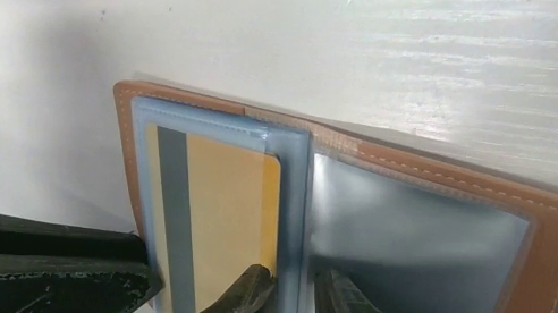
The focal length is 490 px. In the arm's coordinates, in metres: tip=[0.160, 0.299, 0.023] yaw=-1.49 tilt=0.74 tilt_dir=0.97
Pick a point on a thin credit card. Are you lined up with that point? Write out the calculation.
Thin credit card: at (216, 180)
Going straight down, the gripper lands at: (305, 268)
Offset right in the image ≈ -0.033 m
Offset up in the image ≈ 0.023 m
Image right, in the arm's axes = (cos(yaw), sin(yaw)) = (cos(-1.49), sin(-1.49)) = (0.081, -0.997)
Image up, in the arm's axes = (-sin(yaw), cos(yaw)) = (0.997, 0.081)
Move = offset right · image right + offset up · image up = -0.033 · (0.081, -0.997) + 0.023 · (0.997, 0.081) = (0.020, 0.035) m
Target = tip + move = (0.160, 0.299) + (0.020, 0.035) = (0.180, 0.334) m
Distance to move = √(0.020² + 0.035²) = 0.040 m
Lined up (within 0.02 m)? 0.040 ≥ 0.02, so no
